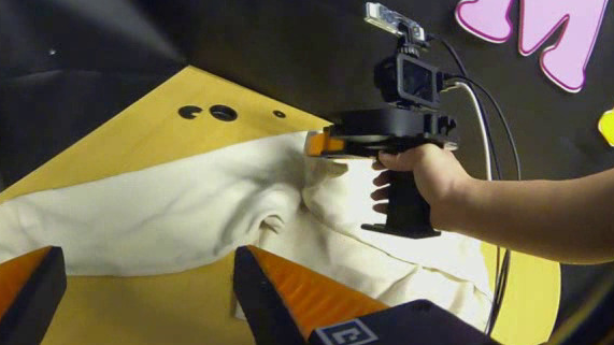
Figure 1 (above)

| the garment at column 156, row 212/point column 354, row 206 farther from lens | point column 354, row 206 |
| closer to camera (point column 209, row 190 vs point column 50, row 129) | point column 209, row 190 |
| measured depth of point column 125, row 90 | 695 millimetres |
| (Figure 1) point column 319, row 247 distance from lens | 472 millimetres |
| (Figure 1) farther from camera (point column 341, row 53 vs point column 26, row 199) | point column 341, row 53 |
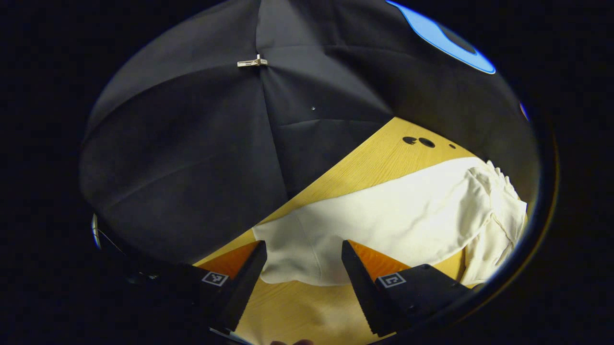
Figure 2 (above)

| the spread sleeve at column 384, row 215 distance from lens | 199 millimetres |
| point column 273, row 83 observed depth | 408 millimetres |
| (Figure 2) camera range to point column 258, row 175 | 540 millimetres |
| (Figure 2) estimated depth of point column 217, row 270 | 79 millimetres |
